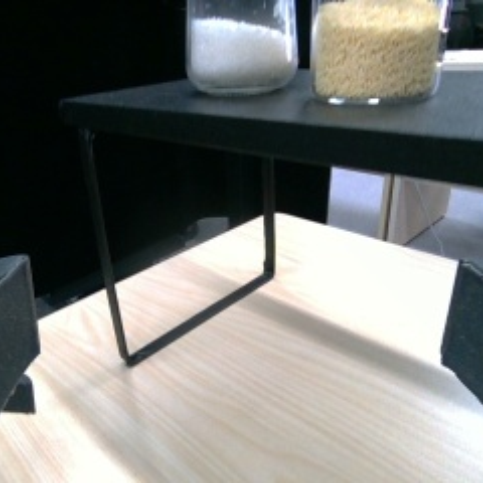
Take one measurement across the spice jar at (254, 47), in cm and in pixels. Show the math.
True span ≈ 6.2 cm
Edge pixels: (188, 47), (296, 47)
Span in the image = 296 - 188 = 108 px
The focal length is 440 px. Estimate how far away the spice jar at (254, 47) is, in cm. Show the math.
Depth = focal length × true span / span in the image = 440 × 6.2 / 108 = 25.3 cm
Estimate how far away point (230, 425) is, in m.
0.31
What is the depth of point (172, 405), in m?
0.33
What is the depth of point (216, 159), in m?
1.20
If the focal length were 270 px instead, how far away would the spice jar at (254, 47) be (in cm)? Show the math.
Depth = focal length × true span / span in the image = 270 × 6.2 / 108 = 15.5 cm
